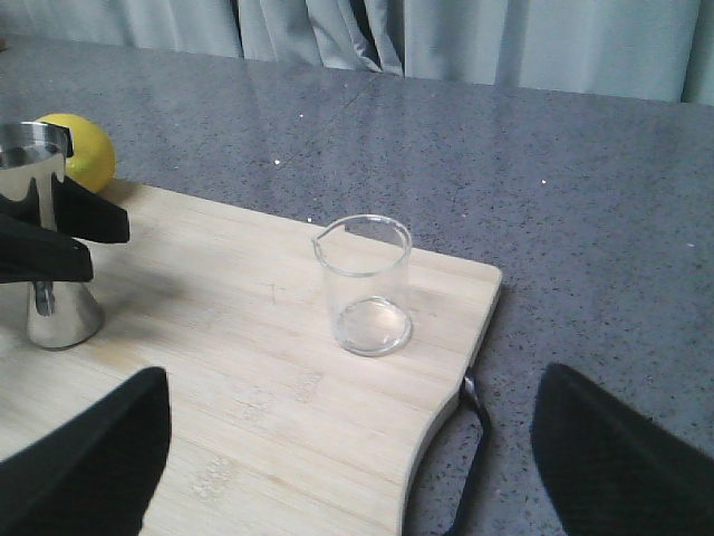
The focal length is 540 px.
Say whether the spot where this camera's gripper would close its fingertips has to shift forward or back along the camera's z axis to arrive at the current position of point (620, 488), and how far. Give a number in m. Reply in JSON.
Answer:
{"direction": "back", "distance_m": 0.032}

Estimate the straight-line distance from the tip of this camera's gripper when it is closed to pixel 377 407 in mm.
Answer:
155

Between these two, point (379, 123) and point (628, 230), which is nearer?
point (628, 230)

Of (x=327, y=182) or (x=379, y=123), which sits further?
(x=379, y=123)

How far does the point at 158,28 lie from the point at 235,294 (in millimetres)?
585

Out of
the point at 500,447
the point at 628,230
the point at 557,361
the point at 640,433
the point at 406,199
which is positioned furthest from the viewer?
the point at 406,199

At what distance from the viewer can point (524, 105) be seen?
0.567 meters

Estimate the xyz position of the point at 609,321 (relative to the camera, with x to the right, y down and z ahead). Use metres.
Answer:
(0.147, 0.038, 0.325)

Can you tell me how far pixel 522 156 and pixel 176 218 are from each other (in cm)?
29.7

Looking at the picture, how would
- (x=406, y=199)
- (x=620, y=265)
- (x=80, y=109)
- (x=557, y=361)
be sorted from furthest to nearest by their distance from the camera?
(x=80, y=109)
(x=406, y=199)
(x=620, y=265)
(x=557, y=361)

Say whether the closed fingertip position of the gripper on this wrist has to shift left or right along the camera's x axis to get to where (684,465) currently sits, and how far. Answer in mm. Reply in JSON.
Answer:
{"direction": "right", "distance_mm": 45}

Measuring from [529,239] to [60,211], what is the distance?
0.296 m

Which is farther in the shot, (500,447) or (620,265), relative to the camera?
(620,265)

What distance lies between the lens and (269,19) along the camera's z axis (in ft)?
2.209

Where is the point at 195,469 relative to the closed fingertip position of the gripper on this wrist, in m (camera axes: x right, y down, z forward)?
(-0.075, 0.063, 0.129)

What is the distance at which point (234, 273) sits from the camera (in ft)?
1.165

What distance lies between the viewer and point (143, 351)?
30.5 centimetres

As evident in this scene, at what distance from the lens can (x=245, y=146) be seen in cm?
53.3

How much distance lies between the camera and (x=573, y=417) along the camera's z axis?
0.100 metres

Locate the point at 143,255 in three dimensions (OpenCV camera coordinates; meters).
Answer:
(-0.149, -0.001, 0.375)

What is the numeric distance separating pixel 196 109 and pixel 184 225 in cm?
25.8

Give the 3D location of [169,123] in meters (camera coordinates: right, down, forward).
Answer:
(-0.205, -0.142, 0.585)

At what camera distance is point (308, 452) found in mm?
249

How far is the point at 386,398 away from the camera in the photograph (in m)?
0.270

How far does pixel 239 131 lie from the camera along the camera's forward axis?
22.07 inches

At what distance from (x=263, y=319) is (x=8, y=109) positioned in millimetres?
519

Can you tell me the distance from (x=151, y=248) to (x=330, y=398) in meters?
0.186
